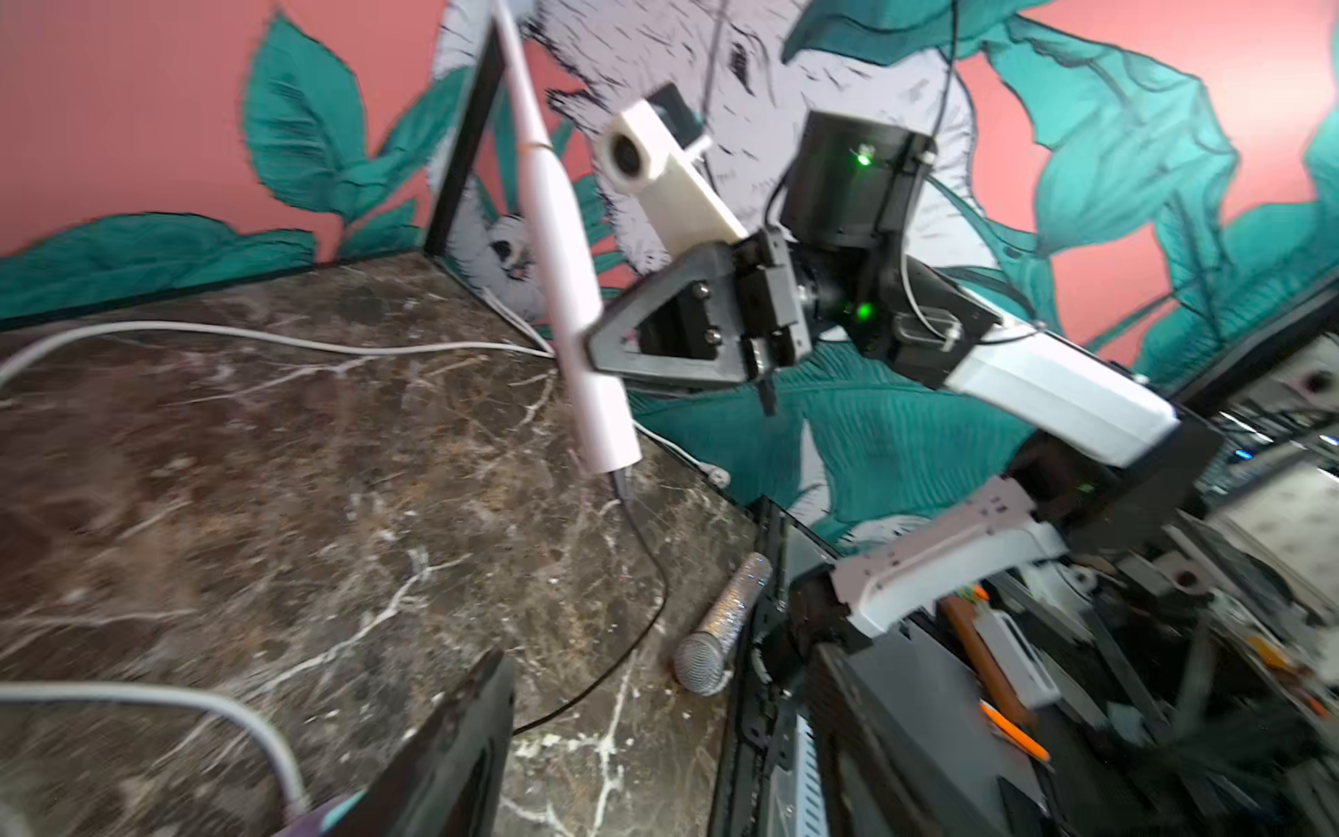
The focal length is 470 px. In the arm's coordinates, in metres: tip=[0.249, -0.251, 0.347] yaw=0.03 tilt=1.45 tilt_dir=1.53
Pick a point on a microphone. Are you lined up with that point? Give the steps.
Microphone: at (699, 655)
Spot straight below the gripper: below the picture
Error right in the picture: about 0.229 m
Error up in the picture: about 0.211 m
Picture right, in the arm's axes = (cos(yaw), sin(yaw)) = (cos(0.03), sin(0.03)) = (1.000, 0.030)
Picture up, in the arm's axes = (-sin(yaw), cos(yaw)) = (-0.030, 1.000)
Move = error right * picture right + error up * picture up = 0.229 * (1.000, 0.030) + 0.211 * (-0.030, 1.000) = (0.223, 0.218) m
Goal = tip + move = (0.249, -0.251) + (0.223, 0.218) = (0.472, -0.033) m
Length of the move = sqrt(0.223^2 + 0.218^2) = 0.312 m
Lined up (within 0.02 m)? 0.312 >= 0.02, so no
